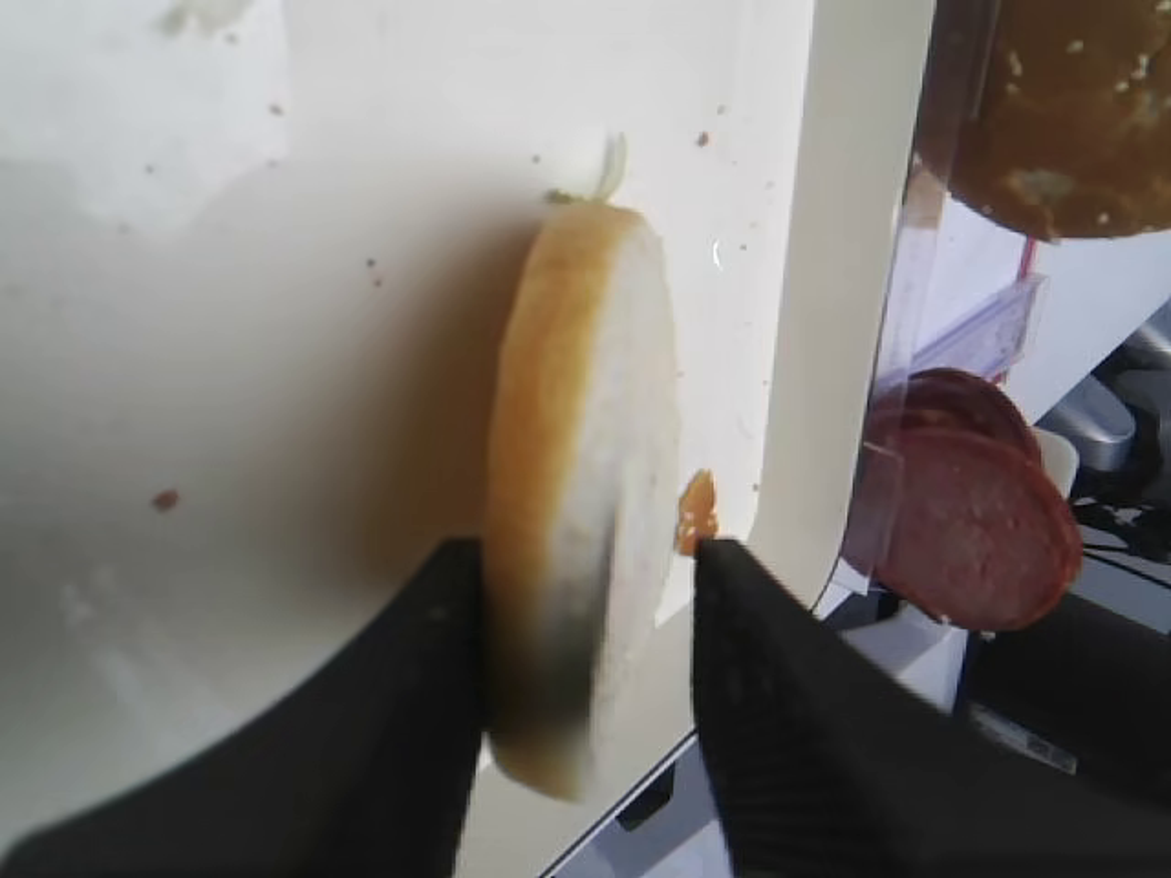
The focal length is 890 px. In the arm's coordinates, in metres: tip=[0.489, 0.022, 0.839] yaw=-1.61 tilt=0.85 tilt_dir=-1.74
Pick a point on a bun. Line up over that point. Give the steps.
Bun: at (575, 492)
Where the gripper would land: (369, 476)
Error right in the picture ≈ -0.005 m (measured parallel to the ground, though from here the point appears right of the landing spot)
Error up in the picture ≈ 0.021 m
Picture right, in the arm's axes = (cos(yaw), sin(yaw)) = (cos(-1.61), sin(-1.61)) = (-0.039, -0.999)
Picture up, in the arm's axes = (-sin(yaw), cos(yaw)) = (0.999, -0.039)
Move = error right * picture right + error up * picture up = -0.005 * (-0.039, -0.999) + 0.021 * (0.999, -0.039) = (0.021, 0.004) m
New position = tip + move = (0.489, 0.022) + (0.021, 0.004) = (0.510, 0.026) m
Distance to move = sqrt(0.021^2 + 0.004^2) = 0.021 m
Already lined up (within 0.02 m)? 0.021 >= 0.02, so no
